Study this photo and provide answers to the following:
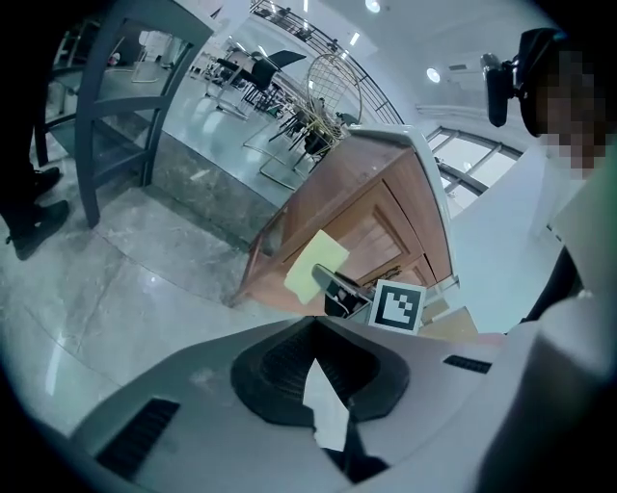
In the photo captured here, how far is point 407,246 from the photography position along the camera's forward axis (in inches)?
13.03

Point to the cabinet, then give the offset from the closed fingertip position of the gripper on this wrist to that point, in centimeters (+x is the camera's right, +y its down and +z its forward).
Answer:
(371,218), offset (11.0, -11.2, 16.5)

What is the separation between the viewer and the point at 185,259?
0.499 metres

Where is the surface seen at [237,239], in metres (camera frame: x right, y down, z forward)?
(-0.410, -0.044, 0.747)

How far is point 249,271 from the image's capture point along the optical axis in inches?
20.18

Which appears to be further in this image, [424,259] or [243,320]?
[243,320]

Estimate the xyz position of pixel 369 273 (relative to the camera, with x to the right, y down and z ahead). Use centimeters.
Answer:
(16.6, 7.7, 40.2)

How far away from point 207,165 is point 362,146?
60.9cm

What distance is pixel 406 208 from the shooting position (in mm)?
255

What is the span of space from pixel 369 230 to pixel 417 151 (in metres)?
0.174

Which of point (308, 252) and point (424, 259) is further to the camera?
point (424, 259)

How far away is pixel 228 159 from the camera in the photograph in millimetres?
589

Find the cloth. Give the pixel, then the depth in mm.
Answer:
[319, 249], 271 mm

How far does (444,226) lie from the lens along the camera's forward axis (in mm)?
282

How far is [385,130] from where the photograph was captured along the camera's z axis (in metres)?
0.220

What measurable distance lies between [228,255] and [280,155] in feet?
3.457

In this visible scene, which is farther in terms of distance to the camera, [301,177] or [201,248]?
[301,177]

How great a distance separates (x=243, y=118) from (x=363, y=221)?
182.3 centimetres

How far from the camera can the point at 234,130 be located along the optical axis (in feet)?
2.854
